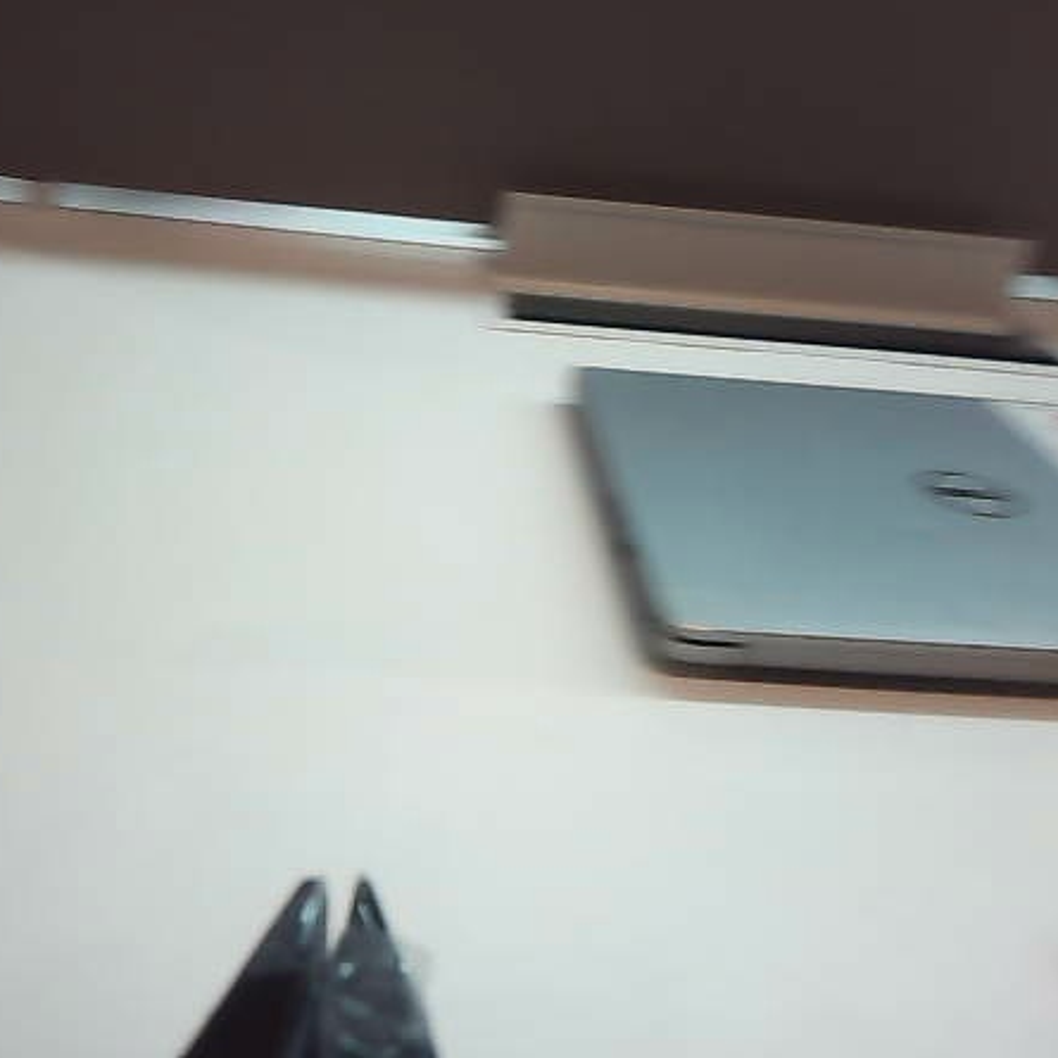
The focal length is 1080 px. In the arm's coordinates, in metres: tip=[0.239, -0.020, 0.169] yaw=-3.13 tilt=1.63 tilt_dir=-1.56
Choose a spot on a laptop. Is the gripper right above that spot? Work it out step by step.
Laptop: pixel (804, 529)
Going straight down, the gripper lands: below the picture
Error right in the picture ≈ 0.165 m
Error up in the picture ≈ 0.316 m
Picture right, in the arm's axes = (cos(yaw), sin(yaw)) = (cos(-3.13), sin(-3.13)) = (-1.000, -0.012)
Picture up, in the arm's axes = (-sin(yaw), cos(yaw)) = (0.012, -1.000)
Move = error right * picture right + error up * picture up = 0.165 * (-1.000, -0.012) + 0.316 * (0.012, -1.000) = (-0.161, -0.318) m
Target = tip + move = (0.239, -0.020) + (-0.161, -0.318) = (0.078, -0.338) m
Length of the move = sqrt((-0.161)^2 + (-0.318)^2) = 0.356 m
Lined up (within 0.02 m)? 0.356 >= 0.02, so no
